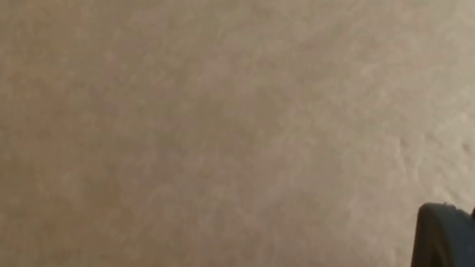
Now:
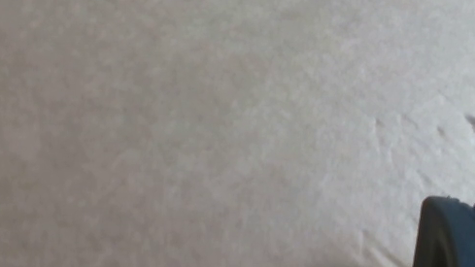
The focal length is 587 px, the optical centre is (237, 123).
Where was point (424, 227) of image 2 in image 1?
on the gripper
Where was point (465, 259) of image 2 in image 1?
on the gripper
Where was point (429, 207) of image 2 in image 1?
on the gripper
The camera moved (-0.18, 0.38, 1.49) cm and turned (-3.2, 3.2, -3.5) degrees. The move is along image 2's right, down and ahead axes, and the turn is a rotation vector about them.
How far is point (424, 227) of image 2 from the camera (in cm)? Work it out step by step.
Match in image 1: it moves with the camera, so can't triangulate
Depth ~ 11.4 cm
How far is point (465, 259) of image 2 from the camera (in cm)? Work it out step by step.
Match in image 1: it moves with the camera, so can't triangulate
Depth ~ 8.9 cm
